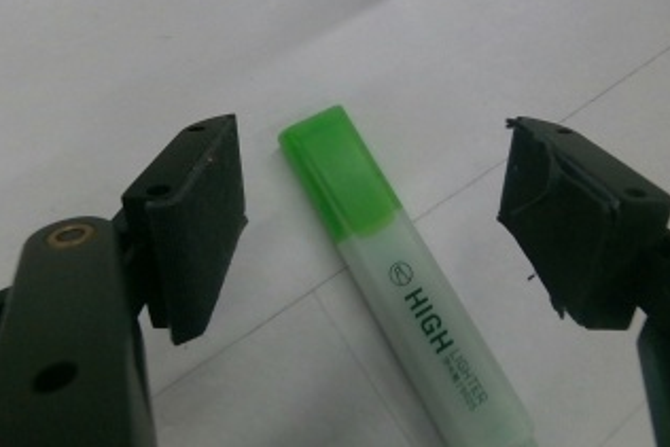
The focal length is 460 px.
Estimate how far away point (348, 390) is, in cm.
13.9
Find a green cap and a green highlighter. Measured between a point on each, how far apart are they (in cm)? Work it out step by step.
Green cap: pixel (350, 193), depth ≈ 13.9 cm
Green highlighter: pixel (444, 356), depth ≈ 13.2 cm
Offset across the image ≈ 5.4 cm
Depth offset = 13.9 - 13.2 = 0.7 cm
Total distance = √(offset across the image² + depth offset²) = √(5.4² + 0.7²) = 5.4 cm
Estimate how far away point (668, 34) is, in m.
0.193
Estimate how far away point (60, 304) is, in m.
0.061
